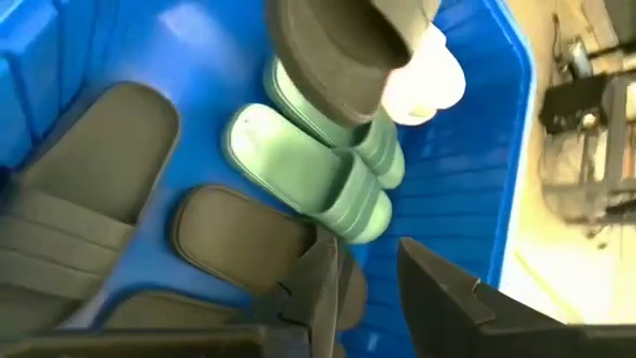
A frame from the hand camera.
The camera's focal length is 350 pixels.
[request] Please state the horizontal and vertical adjustment that aligns the gripper's axis with the slide at x=344, y=54. Reply in plain English.
[reply] The sideways and vertical offset from the gripper's axis to the slide at x=344, y=54 is 1.0 cm to the left and 5.9 cm up.
[request] how far is the hand from the green slides at x=321, y=184 at the finger tips
Reply in plain English.
[reply] From the fingertips, the distance to the green slides at x=321, y=184 comes to 30.1 cm.
[request] Measured only along the gripper's pointing direction, how far away from the fingertips is the slide at x=344, y=54? Reply in plain English.
[reply] To be level with the slide at x=344, y=54, the gripper must still advance 11.9 cm.
